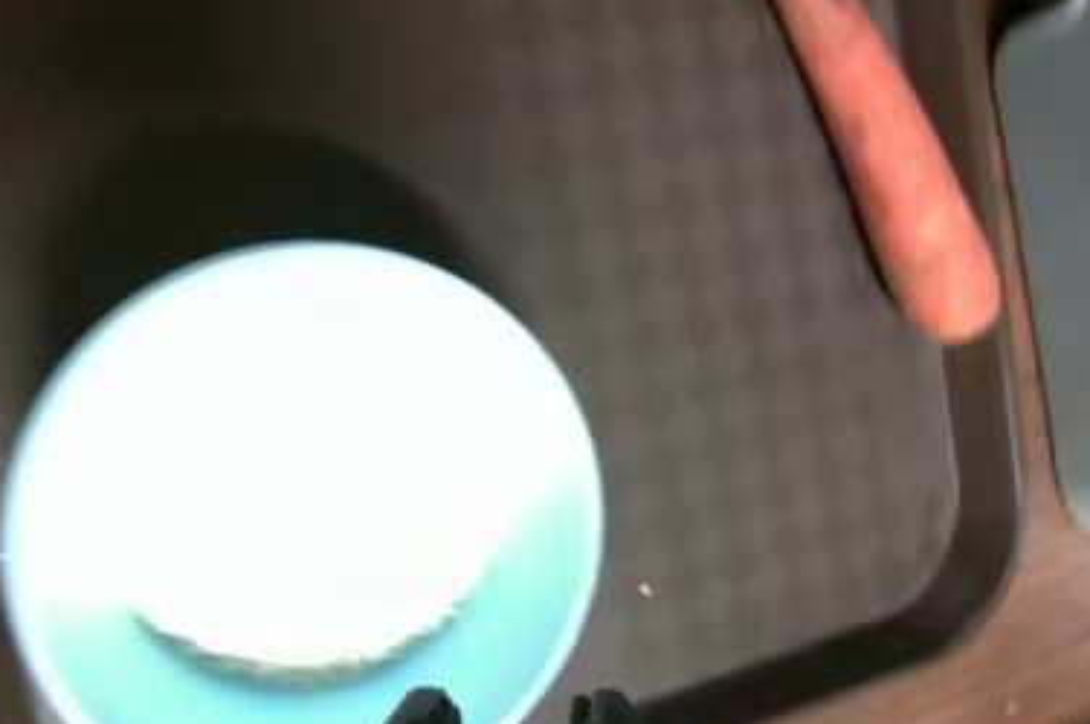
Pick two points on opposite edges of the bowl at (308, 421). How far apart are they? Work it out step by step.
True size ≈ 12.0 cm
Edge pixels: (12, 621), (582, 425)
Size in pixels = √((582 - 12)² + (621 - 425)²) = 603 px
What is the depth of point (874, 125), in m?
0.258
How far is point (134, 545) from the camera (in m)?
0.217
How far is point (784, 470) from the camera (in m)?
0.279
